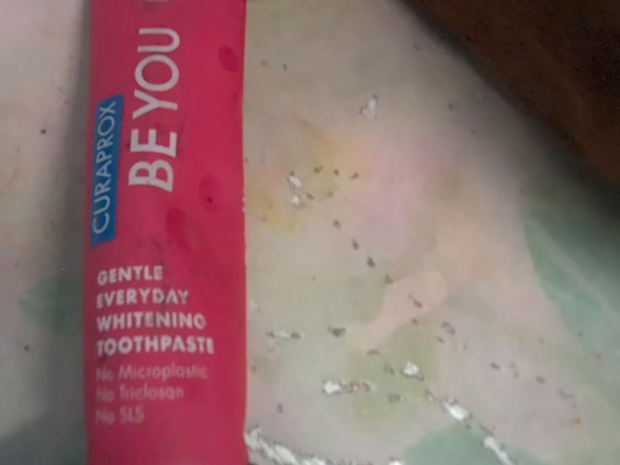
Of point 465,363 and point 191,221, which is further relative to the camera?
point 465,363

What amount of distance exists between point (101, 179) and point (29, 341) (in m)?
0.042

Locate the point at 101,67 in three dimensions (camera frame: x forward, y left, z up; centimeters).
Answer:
(10.2, 4.7, 3.5)

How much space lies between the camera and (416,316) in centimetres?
13.2

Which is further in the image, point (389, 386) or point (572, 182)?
point (572, 182)

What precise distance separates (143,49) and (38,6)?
1.69 inches

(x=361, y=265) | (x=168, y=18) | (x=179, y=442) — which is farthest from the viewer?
(x=361, y=265)

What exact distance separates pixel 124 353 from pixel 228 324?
20 millimetres

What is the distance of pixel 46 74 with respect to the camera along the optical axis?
4.49 inches

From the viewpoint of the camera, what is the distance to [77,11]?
0.119 m

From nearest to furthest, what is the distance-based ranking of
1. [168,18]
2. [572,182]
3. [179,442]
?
[179,442], [168,18], [572,182]

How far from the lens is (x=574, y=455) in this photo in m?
0.137

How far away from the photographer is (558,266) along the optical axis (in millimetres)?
146

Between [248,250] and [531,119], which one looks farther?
[531,119]

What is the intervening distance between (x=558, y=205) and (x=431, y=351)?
0.167 ft

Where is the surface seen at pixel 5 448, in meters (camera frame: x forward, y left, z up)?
(0.097, 0.067, -0.046)

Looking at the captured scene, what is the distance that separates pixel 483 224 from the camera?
0.465ft

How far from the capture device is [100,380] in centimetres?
8.3

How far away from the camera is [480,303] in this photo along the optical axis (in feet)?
0.451

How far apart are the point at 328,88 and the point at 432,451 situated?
0.086m

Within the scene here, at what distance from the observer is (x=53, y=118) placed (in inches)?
4.44

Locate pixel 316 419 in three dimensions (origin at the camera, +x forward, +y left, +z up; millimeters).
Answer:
(120, 0, -40)

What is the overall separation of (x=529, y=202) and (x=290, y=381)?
7.6cm
